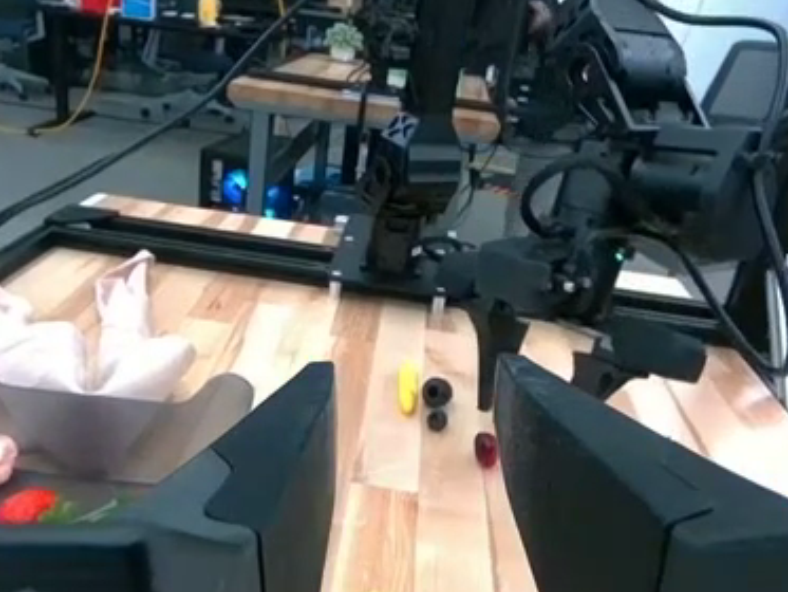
Would an arrow drawn from the gripper pointing away from the strawberry at column 26, row 504 aim to the right or left?
Options: left | right
right
Using the usual image convention with the origin at the top-left corner, which has a smaller row index: the dark berry at column 438, row 387 or the strawberry at column 26, row 504?
Options: the strawberry | the dark berry
the dark berry
If something were placed exactly halfway between the strawberry at column 26, row 504 and the pink berry at column 480, row 451, would it appear to the right of the strawberry at column 26, row 504?
Options: no | yes
yes
Sweeping your gaze up the frame from its lower edge, which would you notice first, the strawberry at column 26, row 504 or the dark berry at column 438, row 387?
Options: the dark berry | the strawberry
the strawberry
After mirroring the image left-to-right, on which side of the gripper, right or left, would the dark berry at column 438, row 387 sit?
Options: left | right
left
